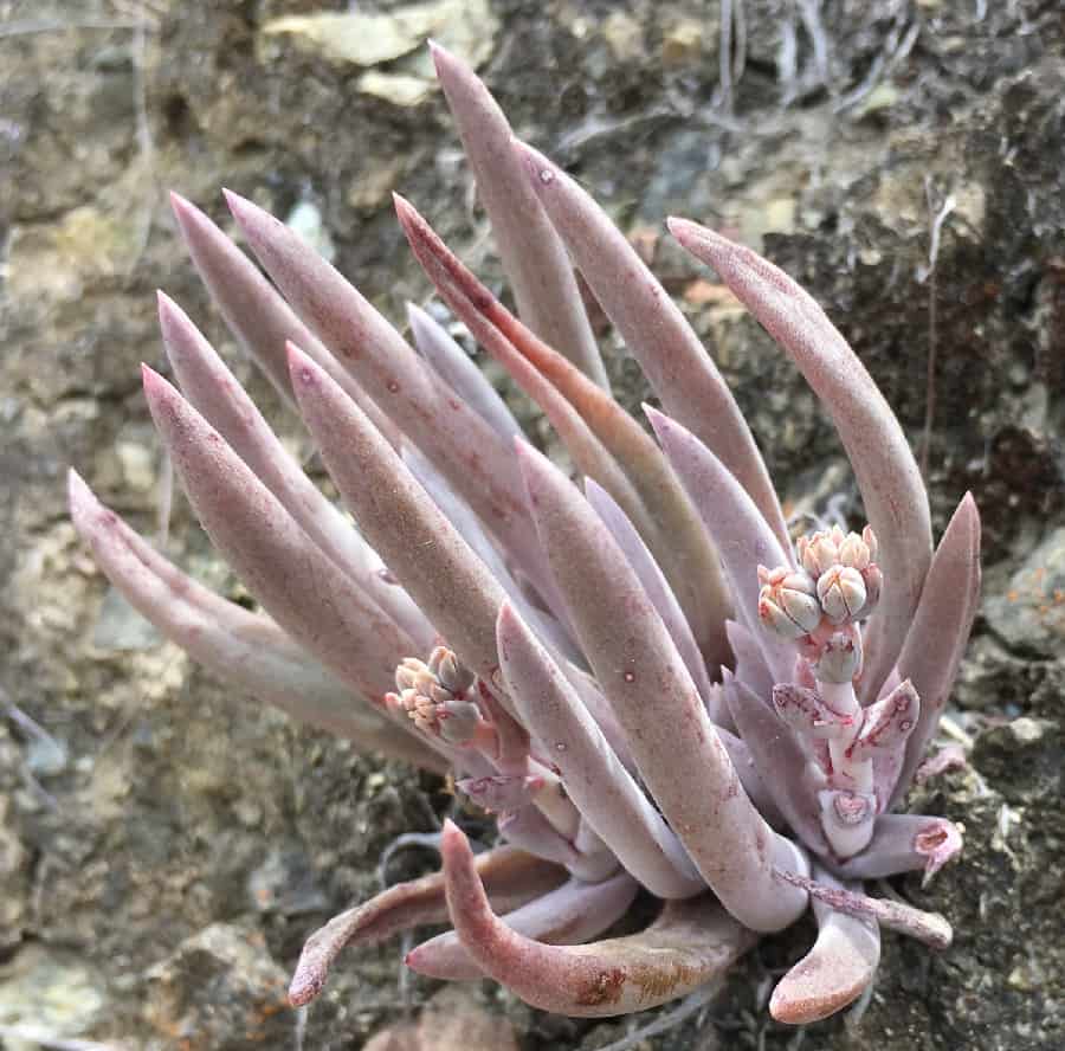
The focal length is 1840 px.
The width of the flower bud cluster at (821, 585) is 1.5cm.
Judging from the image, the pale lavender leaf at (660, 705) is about 6.1cm long.
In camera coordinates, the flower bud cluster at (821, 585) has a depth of 20.7cm.
